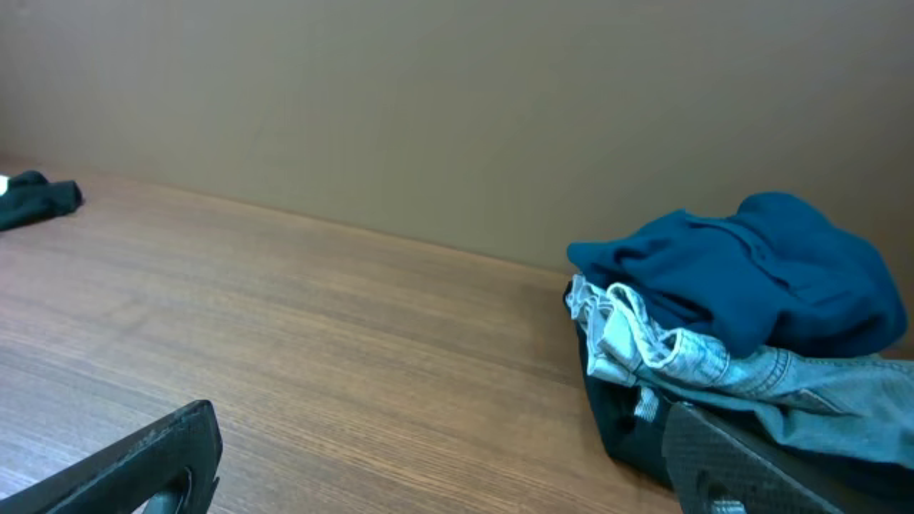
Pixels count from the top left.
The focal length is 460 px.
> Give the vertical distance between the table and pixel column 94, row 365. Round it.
Its height is 0 centimeters.
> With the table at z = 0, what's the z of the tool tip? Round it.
I'd estimate 19 centimeters.
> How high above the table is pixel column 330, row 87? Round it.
Its height is 19 centimeters.
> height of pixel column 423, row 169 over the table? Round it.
It's 11 centimeters up.
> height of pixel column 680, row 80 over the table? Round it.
It's 26 centimeters up.
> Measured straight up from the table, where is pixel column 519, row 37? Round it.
It's 28 centimeters up.
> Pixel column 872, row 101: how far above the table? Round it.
It's 26 centimeters up.
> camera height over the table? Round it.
The camera is at 26 centimeters.
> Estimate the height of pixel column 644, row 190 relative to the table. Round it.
Its height is 13 centimeters.
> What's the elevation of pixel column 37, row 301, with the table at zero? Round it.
It's 0 centimeters up.
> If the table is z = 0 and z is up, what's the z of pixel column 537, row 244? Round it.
It's 3 centimeters up.
